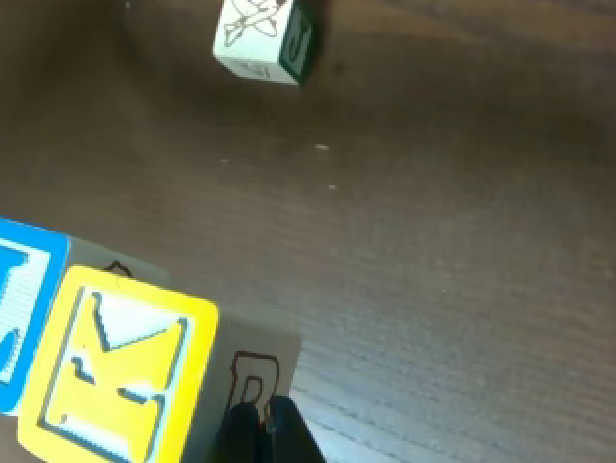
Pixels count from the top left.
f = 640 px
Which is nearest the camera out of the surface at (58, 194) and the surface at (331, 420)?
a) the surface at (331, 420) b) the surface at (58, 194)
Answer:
a)
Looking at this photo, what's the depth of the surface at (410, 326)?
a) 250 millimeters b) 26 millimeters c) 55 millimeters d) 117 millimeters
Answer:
a)
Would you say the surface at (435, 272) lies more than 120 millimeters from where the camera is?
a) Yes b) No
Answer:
a)
